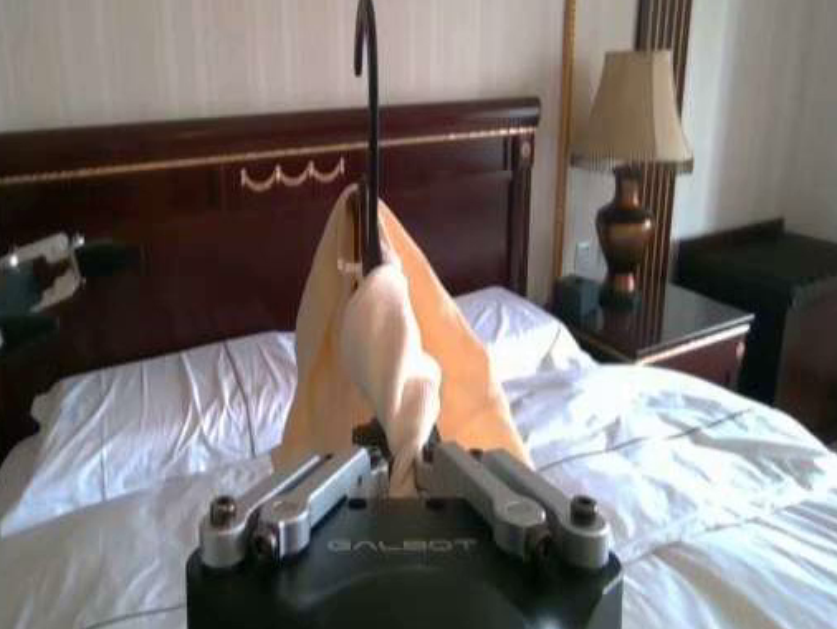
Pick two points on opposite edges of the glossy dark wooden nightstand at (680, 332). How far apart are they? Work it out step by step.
Real size ≈ 56.2 cm
Edges: (589, 313), (743, 345)
Size in pixels = sqrt((743 - 589)^2 + (345 - 313)^2) = 157 px
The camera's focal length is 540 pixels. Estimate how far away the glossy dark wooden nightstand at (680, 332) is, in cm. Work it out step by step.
Distance from the camera = focal length * real size / size in pixels = 540 * 56.2 / 157 = 193.3 cm
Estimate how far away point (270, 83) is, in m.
1.71
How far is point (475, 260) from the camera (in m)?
2.07
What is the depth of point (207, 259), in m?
1.67
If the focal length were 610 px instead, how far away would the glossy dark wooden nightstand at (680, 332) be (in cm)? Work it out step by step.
Distance from the camera = focal length * real size / size in pixels = 610 * 56.2 / 157 = 218.4 cm
